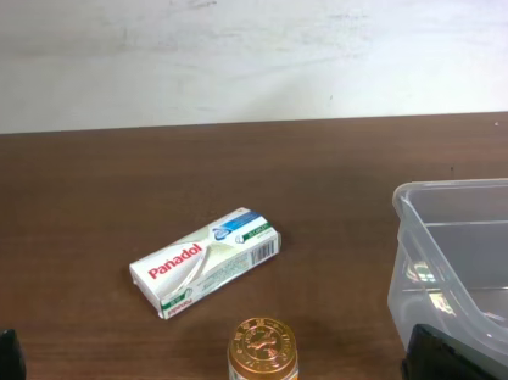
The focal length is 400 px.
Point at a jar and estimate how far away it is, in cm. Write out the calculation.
Position in the image: (261, 347)
Endpoints: (229, 367), (297, 367)
Size in pixels = 297 - 229 = 68 px
Actual size ≈ 3.8 cm
Depth = focal length · actual size / size in pixels = 400 · 3.8 / 68 = 22.4 cm
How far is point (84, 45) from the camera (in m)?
0.56
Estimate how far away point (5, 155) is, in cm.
57.2
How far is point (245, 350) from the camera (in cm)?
22.4
